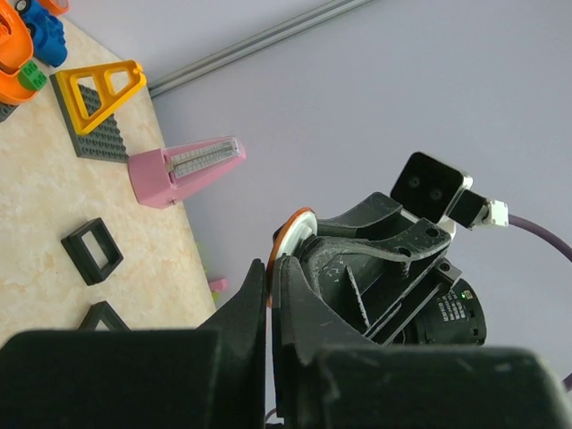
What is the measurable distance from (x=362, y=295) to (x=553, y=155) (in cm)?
80.8

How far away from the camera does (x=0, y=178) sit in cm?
41.2

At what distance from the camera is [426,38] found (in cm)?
86.8

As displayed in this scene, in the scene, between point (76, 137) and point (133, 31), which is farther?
point (133, 31)

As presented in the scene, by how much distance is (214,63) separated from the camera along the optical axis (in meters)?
0.925

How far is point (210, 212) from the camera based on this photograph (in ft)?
3.041

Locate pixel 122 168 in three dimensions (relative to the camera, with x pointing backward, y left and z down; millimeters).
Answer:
(-668, 286, -81)

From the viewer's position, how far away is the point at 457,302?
28.9cm

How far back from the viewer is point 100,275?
1.598 ft

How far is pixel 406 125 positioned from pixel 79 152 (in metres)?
0.657

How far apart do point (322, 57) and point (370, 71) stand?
11.7 centimetres

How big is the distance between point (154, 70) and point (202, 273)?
49.4cm

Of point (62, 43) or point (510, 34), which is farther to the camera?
point (510, 34)

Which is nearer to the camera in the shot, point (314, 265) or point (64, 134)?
point (314, 265)

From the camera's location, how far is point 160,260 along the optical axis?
27.06 inches

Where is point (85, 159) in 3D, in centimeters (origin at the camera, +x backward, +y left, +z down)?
(-57.3, 30.4, -8.3)

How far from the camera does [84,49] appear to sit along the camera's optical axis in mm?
683

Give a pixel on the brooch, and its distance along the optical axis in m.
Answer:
(286, 233), 0.157 m
